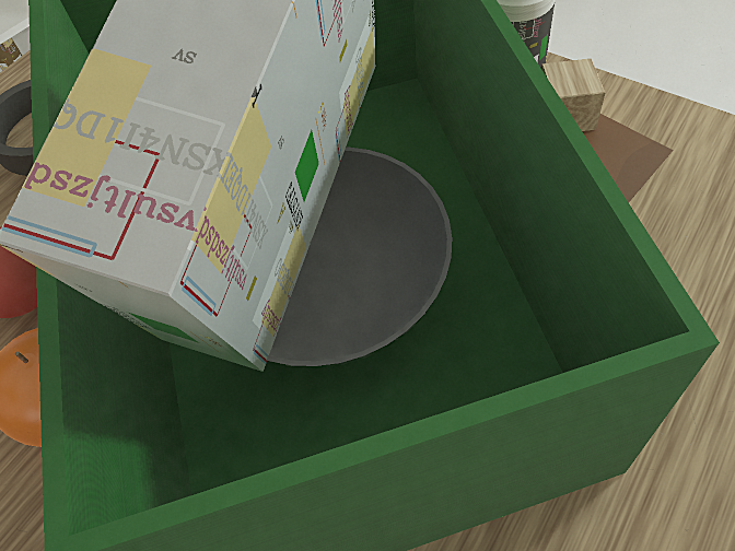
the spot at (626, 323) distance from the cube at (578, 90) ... 266 millimeters
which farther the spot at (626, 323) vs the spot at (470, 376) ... the spot at (470, 376)
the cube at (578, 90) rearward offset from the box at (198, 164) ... 295 millimeters
